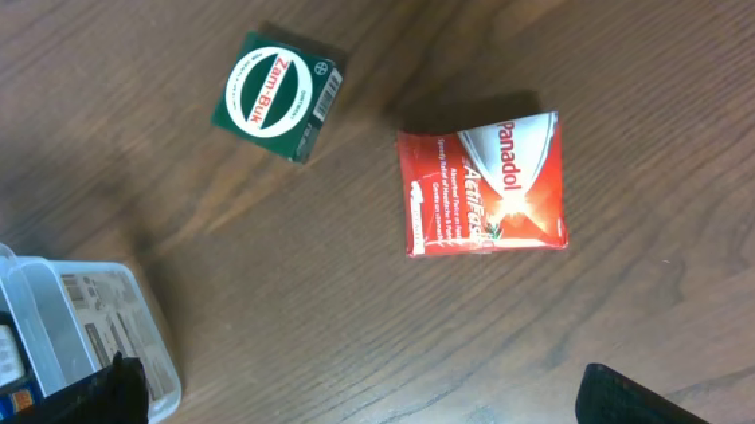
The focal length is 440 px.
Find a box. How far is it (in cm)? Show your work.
Location: (282, 83)
Edge pixels: (230, 74), (325, 116)
Apparent size = √((325 − 230)² + (116 − 74)²) = 104 px
Real size ≈ 6.4 cm
Depth = focal length × real size / apparent size = 440 × 6.4 / 104 = 27.1 cm
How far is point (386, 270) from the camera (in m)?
0.269
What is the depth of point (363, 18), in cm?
27.8
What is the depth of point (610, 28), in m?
0.247
